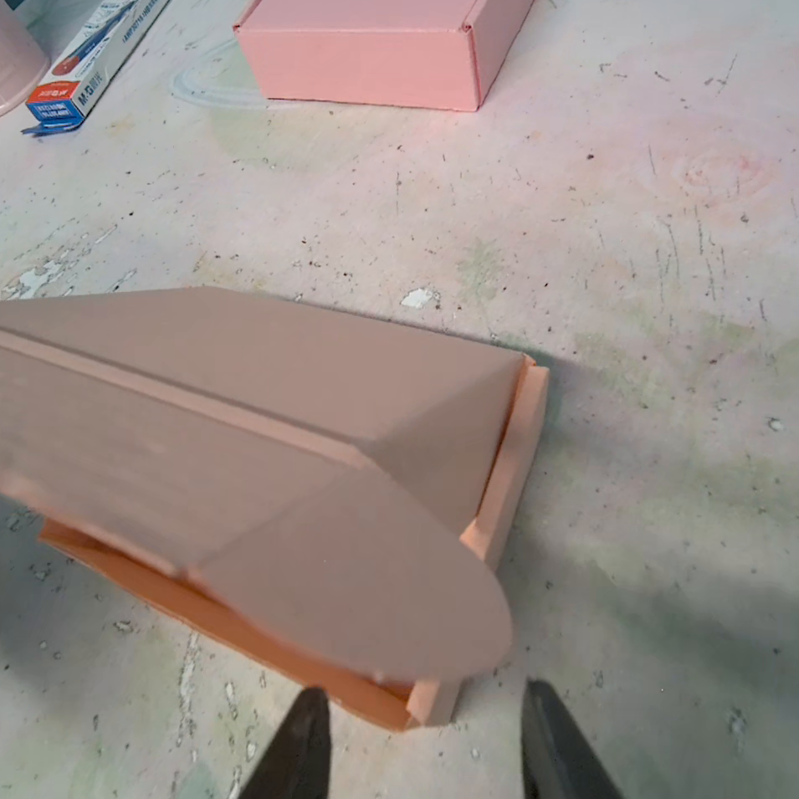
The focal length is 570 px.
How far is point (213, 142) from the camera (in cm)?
36.1
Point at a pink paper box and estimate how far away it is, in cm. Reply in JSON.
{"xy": [388, 12], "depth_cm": 29.9}
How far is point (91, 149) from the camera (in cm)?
39.6
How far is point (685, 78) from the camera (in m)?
0.281
